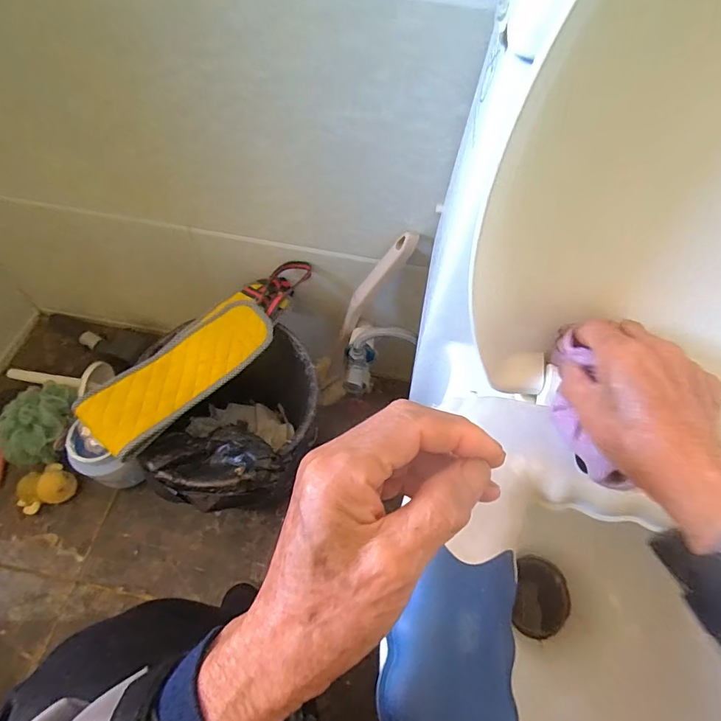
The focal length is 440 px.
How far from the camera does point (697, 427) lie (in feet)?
0.824

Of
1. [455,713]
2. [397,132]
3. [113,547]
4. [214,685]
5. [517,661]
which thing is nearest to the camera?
[214,685]

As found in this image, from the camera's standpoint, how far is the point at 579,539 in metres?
0.518

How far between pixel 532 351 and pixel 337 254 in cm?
31.9

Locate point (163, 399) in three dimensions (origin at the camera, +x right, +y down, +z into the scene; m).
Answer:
(-0.238, 0.048, 0.532)

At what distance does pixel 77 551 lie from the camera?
0.686m

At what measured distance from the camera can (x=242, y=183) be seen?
0.553m

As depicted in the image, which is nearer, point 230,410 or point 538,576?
point 538,576

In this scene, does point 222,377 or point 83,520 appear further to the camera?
point 83,520

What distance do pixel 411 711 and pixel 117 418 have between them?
417mm

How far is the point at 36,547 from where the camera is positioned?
2.250ft

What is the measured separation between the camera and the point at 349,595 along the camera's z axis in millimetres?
170

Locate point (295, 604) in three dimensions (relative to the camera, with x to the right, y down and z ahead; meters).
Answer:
(-0.025, 0.096, 0.174)

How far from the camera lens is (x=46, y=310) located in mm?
888

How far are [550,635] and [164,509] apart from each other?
58.8cm

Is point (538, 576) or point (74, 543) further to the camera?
point (74, 543)

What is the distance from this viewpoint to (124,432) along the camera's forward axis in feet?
1.646

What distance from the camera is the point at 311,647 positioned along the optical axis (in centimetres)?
17.0

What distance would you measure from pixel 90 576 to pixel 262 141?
675 mm

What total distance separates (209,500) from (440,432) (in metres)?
0.385

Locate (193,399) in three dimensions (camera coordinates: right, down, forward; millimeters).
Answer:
(-206, 49, 542)

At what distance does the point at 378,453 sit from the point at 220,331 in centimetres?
46.3

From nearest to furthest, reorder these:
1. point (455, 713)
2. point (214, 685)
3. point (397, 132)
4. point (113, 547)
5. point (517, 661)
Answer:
point (214, 685) → point (455, 713) → point (397, 132) → point (517, 661) → point (113, 547)
